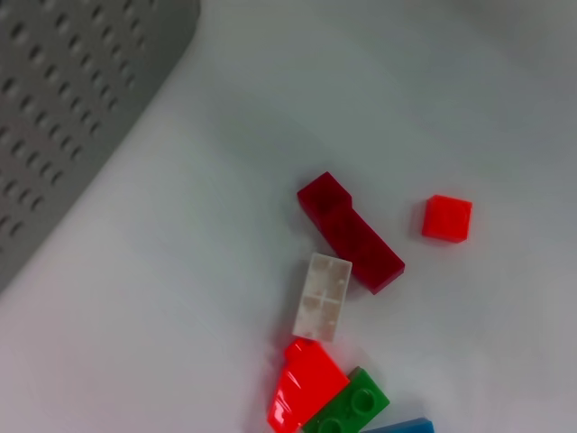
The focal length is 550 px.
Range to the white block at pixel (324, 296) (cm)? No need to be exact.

21

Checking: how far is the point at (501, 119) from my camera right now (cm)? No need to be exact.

23

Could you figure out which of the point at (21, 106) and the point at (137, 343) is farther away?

point at (137, 343)

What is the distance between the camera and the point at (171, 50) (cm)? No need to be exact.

21

